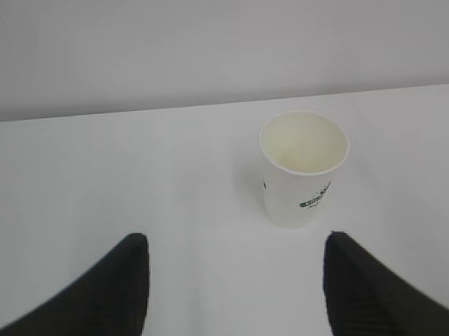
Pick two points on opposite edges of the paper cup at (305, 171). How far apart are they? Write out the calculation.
True size ≈ 12.0 cm
Opposite edges: (301, 112), (310, 220)
Size in pixels = √((310 − 301)² + (220 − 112)²) = 108 px
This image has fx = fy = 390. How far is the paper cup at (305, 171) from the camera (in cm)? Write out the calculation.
Depth = focal length × true size ÷ size in pixels = 390 × 12.0 ÷ 108 = 43.3 cm
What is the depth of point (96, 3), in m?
0.46
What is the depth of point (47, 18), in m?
0.47
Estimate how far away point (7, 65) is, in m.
0.52
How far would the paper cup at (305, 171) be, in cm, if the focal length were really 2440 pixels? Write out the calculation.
Depth = focal length × true size ÷ size in pixels = 2440 × 12.0 ÷ 108 = 271.1 cm
